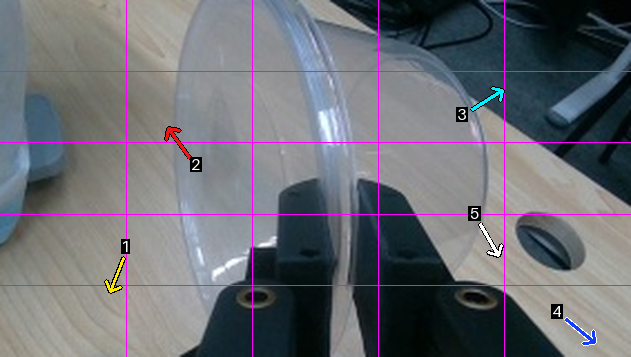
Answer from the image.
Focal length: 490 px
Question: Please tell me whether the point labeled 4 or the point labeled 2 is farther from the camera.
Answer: the point labeled 2

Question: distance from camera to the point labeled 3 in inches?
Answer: approximately 60.2 in

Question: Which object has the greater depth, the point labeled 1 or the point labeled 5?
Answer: the point labeled 5

